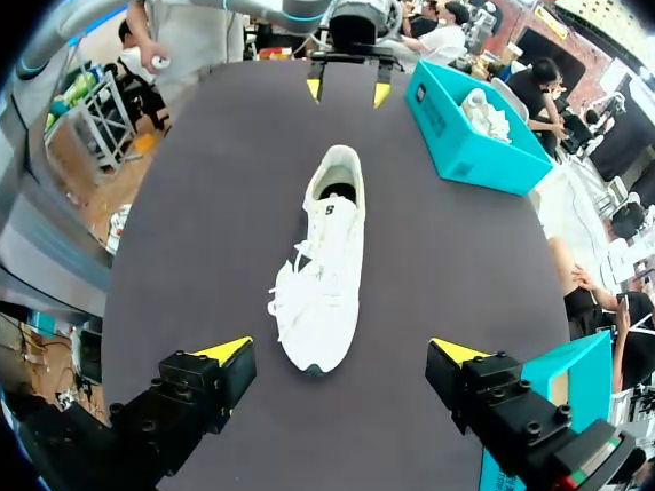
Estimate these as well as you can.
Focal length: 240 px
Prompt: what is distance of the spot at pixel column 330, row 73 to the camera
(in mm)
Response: 644 millimeters

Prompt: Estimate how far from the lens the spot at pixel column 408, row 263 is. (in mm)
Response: 369 millimeters

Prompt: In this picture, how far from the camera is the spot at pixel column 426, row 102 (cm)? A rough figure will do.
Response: 49 centimeters

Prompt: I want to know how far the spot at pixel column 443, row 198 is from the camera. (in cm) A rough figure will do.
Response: 44 centimeters

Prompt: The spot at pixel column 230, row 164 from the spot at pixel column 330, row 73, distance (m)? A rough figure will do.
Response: 0.50 meters

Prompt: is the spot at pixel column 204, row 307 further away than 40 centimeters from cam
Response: Nope

